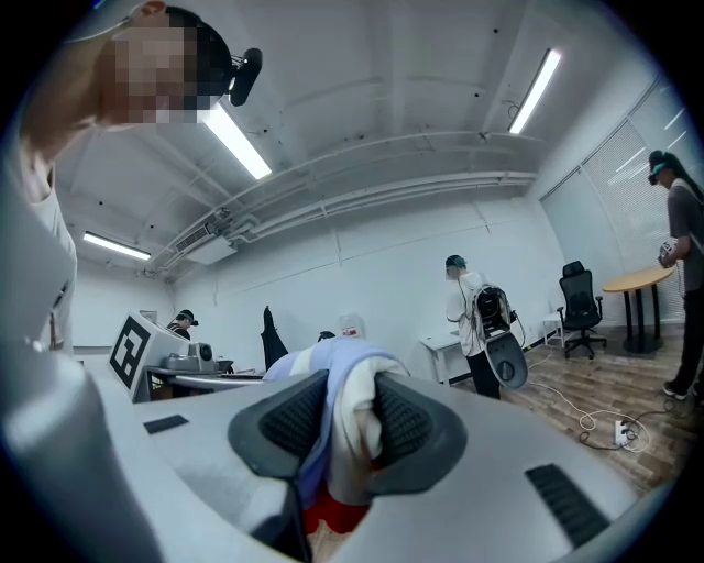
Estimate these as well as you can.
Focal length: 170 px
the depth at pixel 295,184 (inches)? about 80 inches
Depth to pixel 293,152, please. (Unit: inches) about 73 inches
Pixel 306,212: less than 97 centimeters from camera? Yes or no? no
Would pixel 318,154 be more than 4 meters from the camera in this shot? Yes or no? no
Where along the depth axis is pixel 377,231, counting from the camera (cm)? about 238 centimeters
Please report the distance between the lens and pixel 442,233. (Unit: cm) about 224 centimeters
